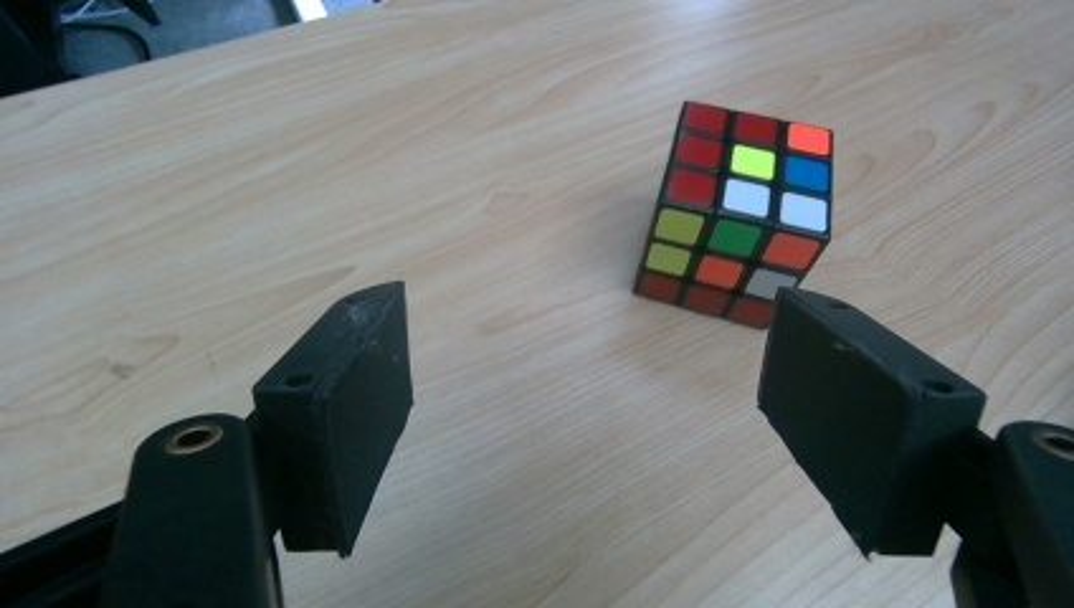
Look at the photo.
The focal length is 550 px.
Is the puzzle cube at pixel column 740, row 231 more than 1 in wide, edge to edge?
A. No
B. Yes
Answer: B. Yes
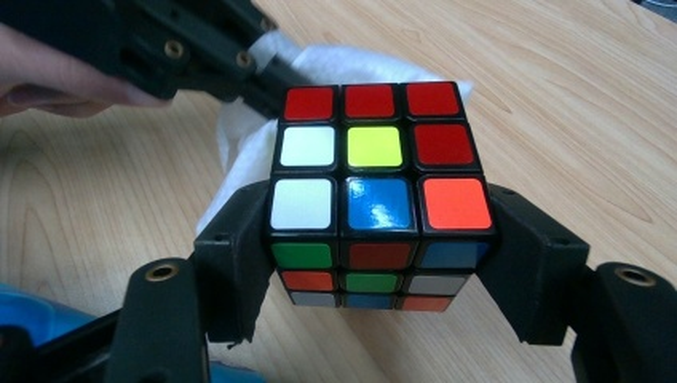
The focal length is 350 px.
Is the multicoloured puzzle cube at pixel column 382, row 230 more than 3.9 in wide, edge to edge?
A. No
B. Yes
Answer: A. No
